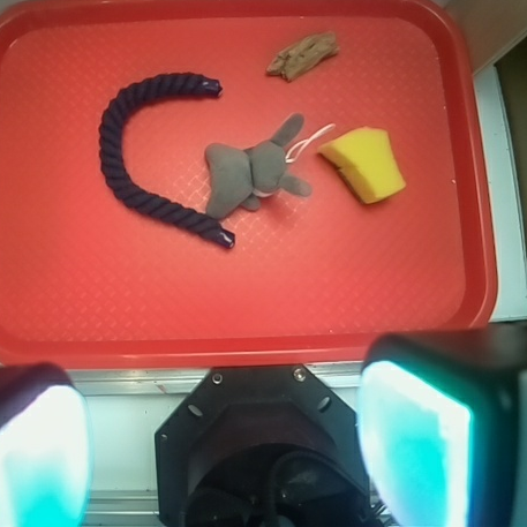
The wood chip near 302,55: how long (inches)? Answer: 2.5 inches, roughly.
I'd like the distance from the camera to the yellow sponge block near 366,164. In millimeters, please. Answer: Looks like 276 millimeters.
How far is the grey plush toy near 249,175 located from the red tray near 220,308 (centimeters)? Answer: ~10.2 centimeters
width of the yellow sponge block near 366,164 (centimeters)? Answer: roughly 3.9 centimeters
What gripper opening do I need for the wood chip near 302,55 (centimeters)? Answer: It measures about 2.5 centimeters.
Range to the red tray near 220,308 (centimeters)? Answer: Depth: 29.3 centimeters.
